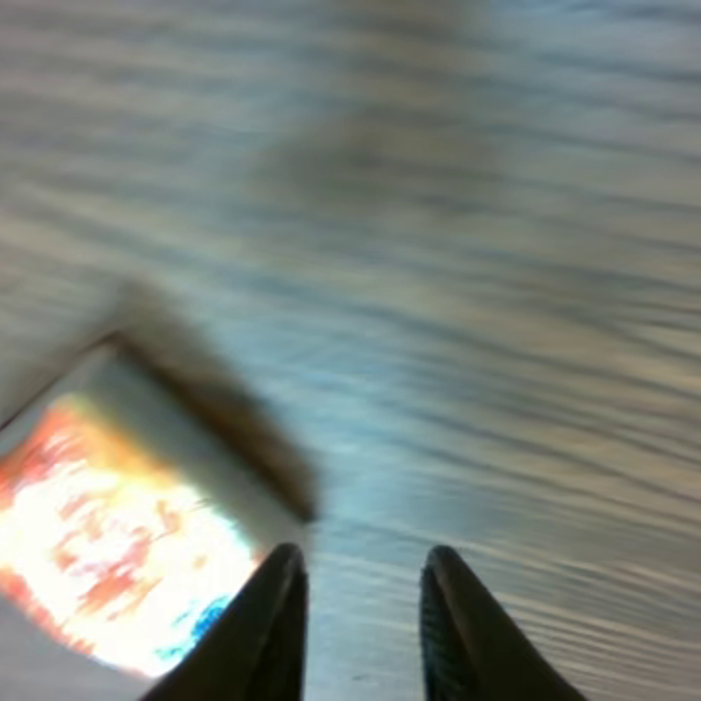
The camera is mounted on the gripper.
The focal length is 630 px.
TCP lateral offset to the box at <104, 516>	5.6 centimeters left
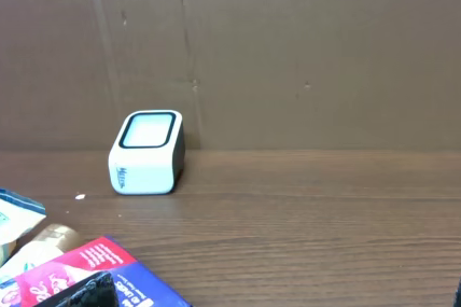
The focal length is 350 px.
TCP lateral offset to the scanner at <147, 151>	19.4 centimeters left
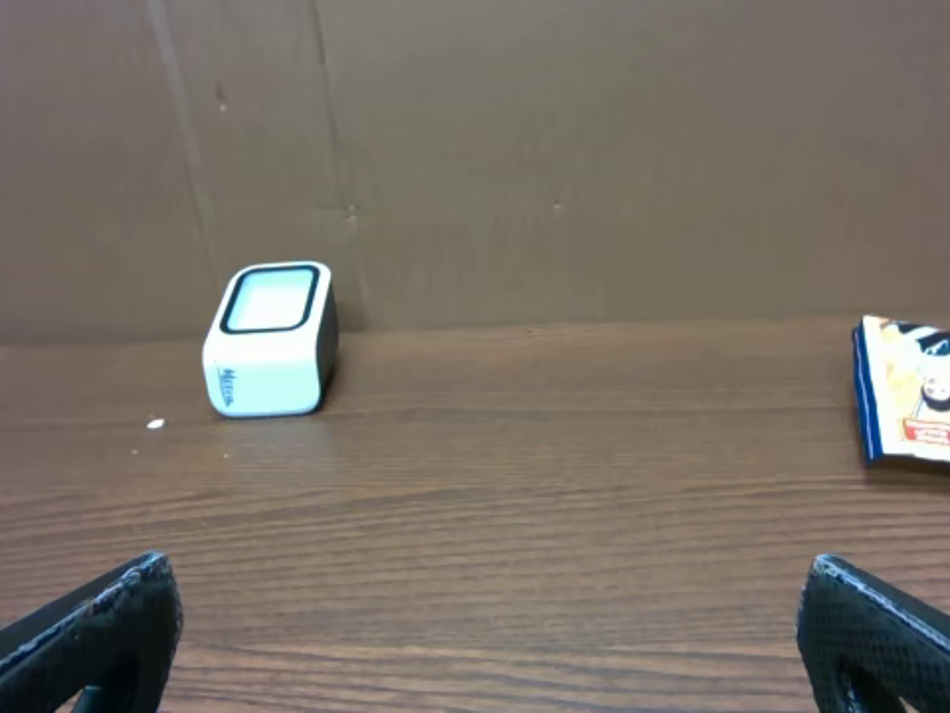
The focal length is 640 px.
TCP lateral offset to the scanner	16.8 centimeters left
